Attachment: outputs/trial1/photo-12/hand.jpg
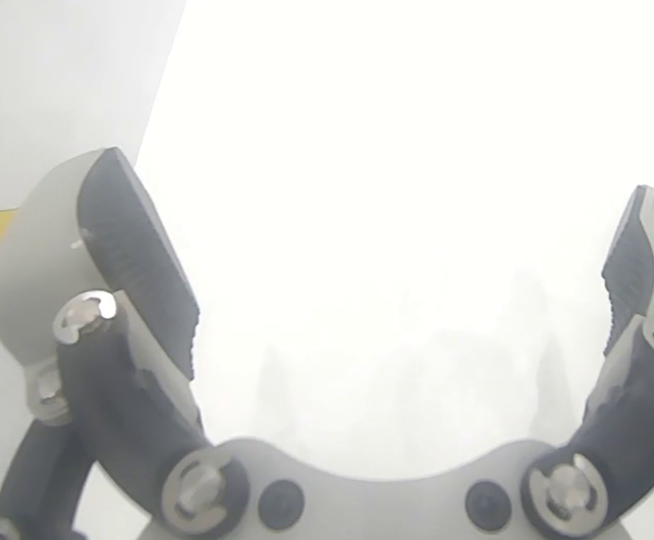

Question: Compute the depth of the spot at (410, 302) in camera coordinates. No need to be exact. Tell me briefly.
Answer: Roughly 0.22 metres.

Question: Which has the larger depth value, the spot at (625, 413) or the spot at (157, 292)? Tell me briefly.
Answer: The spot at (157, 292) is further.

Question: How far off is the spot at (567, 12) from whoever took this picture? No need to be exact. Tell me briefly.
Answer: I'd say 0.26 metres.

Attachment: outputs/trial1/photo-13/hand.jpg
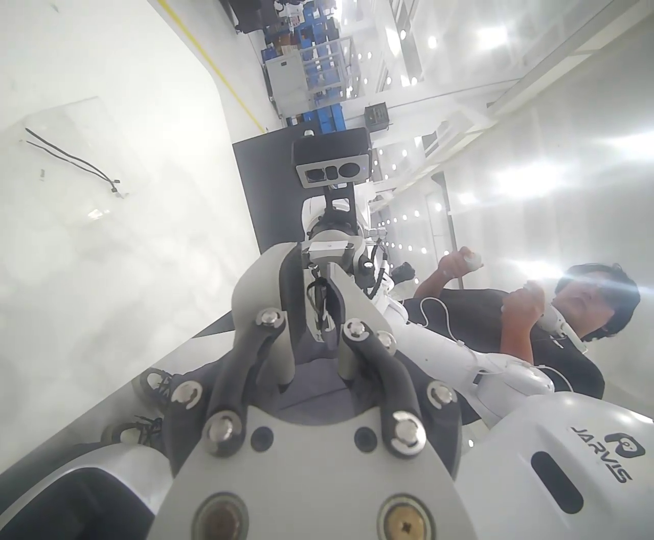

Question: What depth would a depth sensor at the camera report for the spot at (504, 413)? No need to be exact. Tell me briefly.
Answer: Looks like 0.42 metres.

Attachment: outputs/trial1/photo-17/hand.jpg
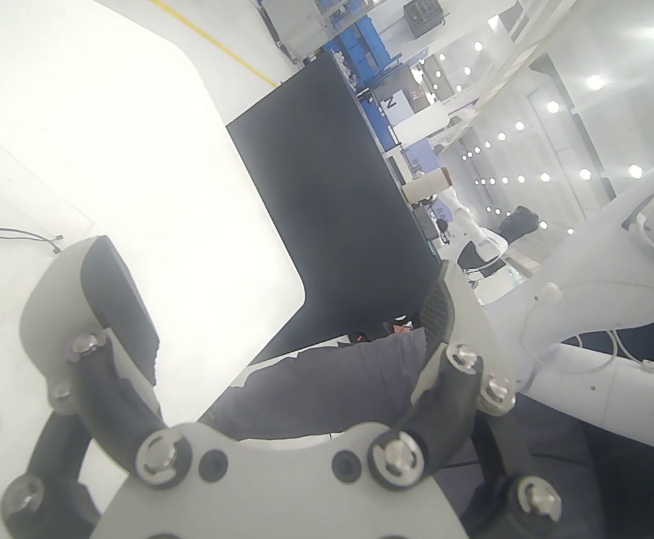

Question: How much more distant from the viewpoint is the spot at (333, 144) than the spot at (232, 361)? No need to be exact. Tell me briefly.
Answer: 0.44 metres farther.

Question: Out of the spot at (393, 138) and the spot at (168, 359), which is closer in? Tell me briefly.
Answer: That's the spot at (168, 359).

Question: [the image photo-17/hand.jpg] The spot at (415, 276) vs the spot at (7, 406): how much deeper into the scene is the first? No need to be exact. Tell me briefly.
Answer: The gap is 0.71 metres.

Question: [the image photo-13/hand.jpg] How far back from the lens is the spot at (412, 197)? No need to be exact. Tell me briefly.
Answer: Roughly 6.76 metres.

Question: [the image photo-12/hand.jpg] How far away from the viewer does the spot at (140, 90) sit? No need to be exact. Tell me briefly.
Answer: Its depth is about 1.42 metres.

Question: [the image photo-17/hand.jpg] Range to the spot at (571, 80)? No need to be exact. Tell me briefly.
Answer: The camera is 4.82 metres from the spot at (571, 80).

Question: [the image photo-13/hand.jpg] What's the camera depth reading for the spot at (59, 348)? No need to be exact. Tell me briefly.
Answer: Maybe 0.18 metres.

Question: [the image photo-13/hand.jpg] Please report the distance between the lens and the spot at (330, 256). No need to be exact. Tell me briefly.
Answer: Roughly 0.23 metres from the viewpoint.

